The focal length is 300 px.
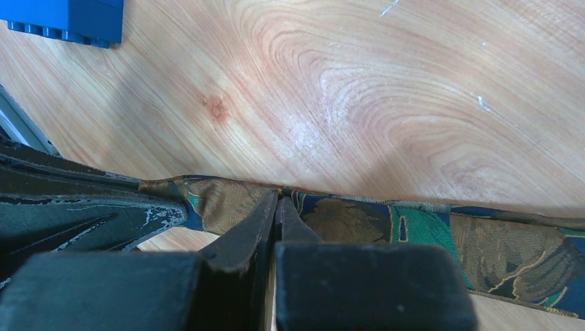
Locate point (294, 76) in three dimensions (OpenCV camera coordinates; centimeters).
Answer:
(0.3, -4.2, 14.4)

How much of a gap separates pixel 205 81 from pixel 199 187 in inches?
2.32

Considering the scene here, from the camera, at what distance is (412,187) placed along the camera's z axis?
132 mm

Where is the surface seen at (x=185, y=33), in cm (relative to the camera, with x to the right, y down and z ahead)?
(-5.8, -7.2, 16.3)

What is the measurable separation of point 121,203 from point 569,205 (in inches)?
7.31

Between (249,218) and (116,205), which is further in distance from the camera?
(116,205)

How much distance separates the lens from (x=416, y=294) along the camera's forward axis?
0.03 m

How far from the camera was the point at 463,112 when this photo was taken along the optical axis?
0.12 meters

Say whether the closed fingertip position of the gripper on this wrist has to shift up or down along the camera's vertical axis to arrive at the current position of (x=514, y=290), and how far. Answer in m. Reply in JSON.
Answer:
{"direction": "down", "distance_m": 0.033}

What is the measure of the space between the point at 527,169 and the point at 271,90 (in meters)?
0.12

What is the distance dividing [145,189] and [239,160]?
0.05m

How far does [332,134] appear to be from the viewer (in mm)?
142

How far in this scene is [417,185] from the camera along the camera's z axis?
0.13 m

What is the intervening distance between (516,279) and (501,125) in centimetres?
6.2

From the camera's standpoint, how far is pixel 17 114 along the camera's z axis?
0.23 meters

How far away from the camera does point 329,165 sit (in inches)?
5.68

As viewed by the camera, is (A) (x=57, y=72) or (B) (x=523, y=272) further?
(A) (x=57, y=72)

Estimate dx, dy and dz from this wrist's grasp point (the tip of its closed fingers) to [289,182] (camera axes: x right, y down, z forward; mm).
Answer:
(6, -8, 4)

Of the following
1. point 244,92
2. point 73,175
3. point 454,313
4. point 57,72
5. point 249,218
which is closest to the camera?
point 454,313

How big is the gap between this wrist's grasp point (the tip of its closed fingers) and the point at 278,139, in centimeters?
3.1

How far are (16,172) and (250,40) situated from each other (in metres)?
0.11

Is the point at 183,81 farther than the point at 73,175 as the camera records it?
Yes

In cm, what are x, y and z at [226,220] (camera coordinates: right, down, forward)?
(-3.5, 3.1, 16.4)

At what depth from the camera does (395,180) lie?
0.13 meters

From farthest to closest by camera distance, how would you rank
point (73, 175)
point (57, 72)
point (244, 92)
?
point (57, 72), point (244, 92), point (73, 175)

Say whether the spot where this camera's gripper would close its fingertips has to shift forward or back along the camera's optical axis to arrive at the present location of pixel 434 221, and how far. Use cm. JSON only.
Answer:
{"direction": "back", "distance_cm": 2.3}

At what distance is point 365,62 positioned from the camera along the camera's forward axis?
0.13m
